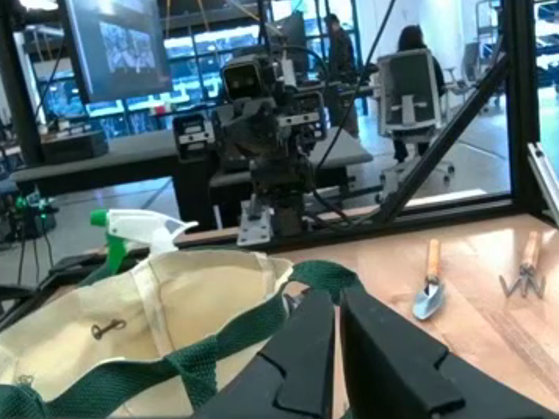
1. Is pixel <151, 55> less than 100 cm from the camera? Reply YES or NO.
NO
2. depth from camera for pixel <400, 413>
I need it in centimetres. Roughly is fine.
Pixel <400, 413> sits 7 cm from the camera.
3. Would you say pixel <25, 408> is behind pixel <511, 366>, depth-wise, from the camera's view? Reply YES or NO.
NO
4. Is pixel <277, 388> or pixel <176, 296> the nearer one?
Of pixel <277, 388> and pixel <176, 296>, nearest the camera position is pixel <277, 388>.
